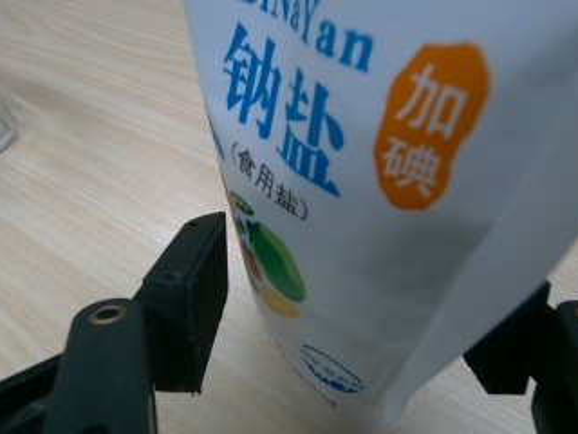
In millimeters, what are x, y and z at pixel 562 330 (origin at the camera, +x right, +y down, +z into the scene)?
(44, 18, 62)

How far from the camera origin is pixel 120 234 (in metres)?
0.18

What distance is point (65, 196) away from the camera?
0.20m

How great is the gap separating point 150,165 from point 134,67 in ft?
0.36

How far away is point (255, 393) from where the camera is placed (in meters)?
0.14

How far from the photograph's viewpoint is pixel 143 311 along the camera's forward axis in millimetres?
70

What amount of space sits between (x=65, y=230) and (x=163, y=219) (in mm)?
45

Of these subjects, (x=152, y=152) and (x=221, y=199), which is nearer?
(x=221, y=199)

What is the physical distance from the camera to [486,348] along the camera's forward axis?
0.07 metres

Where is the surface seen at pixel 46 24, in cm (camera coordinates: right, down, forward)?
(-20.3, -16.1, 32.7)

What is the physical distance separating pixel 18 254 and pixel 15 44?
22.1cm

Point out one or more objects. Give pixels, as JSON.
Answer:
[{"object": "salt bag", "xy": [416, 181]}]

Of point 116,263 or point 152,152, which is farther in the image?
point 152,152

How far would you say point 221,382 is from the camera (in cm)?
13.7

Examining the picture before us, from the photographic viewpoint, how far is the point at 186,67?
0.28 meters

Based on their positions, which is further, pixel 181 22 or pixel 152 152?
pixel 181 22

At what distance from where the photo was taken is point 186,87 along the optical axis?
0.26 m

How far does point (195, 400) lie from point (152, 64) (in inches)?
9.33
